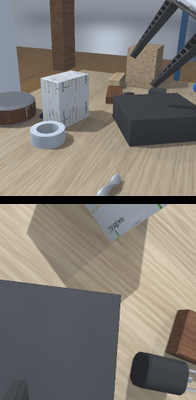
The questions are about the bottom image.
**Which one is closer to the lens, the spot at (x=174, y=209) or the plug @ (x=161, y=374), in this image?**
Going with the plug @ (x=161, y=374).

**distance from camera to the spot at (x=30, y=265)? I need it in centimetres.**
That's 20.0 centimetres.

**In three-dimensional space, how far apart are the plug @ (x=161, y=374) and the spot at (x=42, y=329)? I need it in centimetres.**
About 8.6 centimetres.

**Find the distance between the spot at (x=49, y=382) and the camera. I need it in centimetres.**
It's about 15.8 centimetres away.

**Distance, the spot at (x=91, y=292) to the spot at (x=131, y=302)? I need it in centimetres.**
Looks like 6.1 centimetres.

